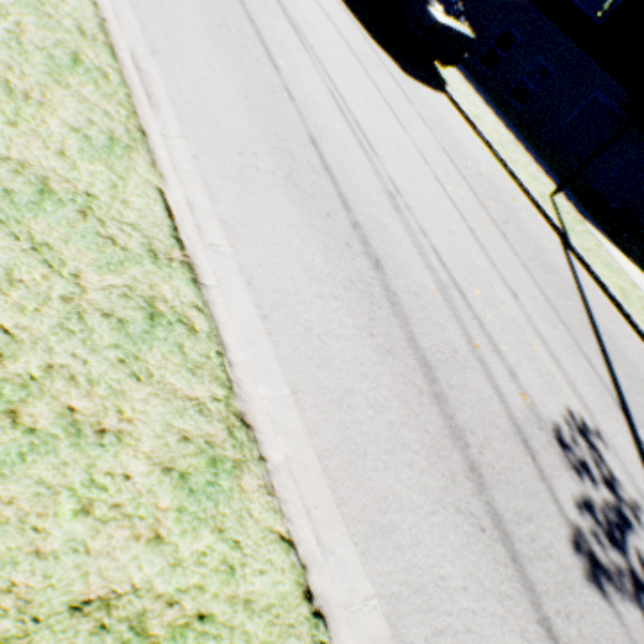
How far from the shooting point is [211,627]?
8.57ft

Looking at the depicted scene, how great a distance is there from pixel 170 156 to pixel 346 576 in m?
3.57

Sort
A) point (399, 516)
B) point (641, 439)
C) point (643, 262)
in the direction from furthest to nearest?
point (643, 262) > point (641, 439) > point (399, 516)

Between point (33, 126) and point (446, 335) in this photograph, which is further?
point (446, 335)

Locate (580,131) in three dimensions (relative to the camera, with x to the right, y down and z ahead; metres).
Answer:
(8.99, -6.65, 19.30)

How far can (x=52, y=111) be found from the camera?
4.12 m

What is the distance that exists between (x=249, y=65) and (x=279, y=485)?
5.77 meters

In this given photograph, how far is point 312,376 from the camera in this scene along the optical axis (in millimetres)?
4209

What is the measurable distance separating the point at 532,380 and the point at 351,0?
37.4 ft

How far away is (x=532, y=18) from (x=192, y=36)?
16.2m

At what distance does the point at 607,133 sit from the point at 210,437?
21439mm

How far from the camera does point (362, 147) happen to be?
7711mm

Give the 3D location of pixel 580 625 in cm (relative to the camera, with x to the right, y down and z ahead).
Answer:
(189, 219, 427)

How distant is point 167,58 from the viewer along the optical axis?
5973mm

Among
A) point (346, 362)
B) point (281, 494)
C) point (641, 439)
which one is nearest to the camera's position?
point (281, 494)

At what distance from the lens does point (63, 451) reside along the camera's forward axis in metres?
2.69

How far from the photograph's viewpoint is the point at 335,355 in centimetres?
453

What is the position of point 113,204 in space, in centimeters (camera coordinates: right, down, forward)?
(-142, -81, 390)

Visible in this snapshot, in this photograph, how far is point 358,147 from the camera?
7632 millimetres

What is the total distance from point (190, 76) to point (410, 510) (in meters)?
4.87

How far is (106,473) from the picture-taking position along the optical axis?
2.75m

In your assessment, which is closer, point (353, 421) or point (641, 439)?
point (353, 421)
